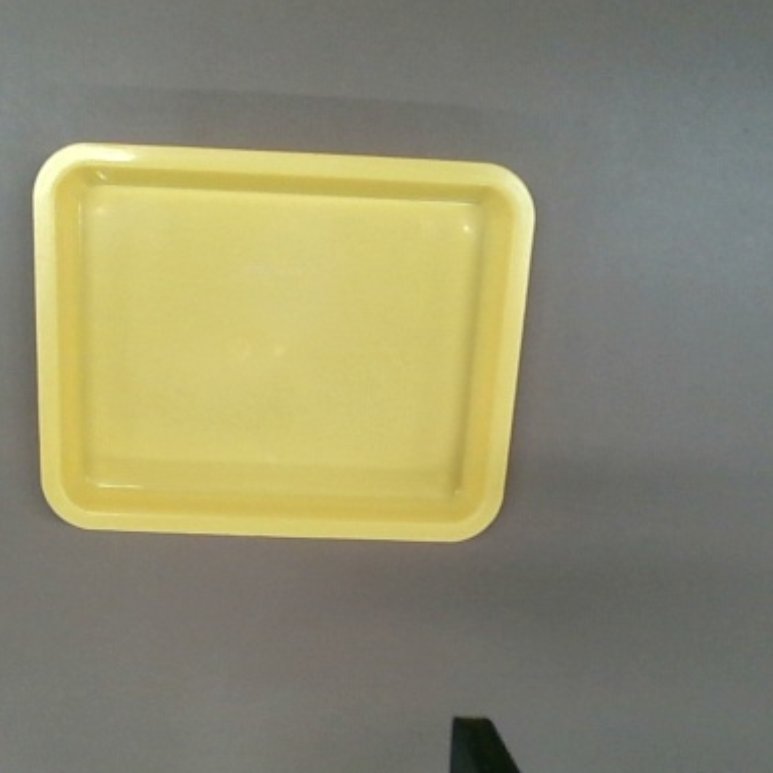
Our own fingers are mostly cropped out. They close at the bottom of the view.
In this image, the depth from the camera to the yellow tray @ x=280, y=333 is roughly 0.561 metres.
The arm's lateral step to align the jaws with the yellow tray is 0.013 metres right.
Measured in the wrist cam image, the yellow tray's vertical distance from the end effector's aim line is 0.098 metres up.
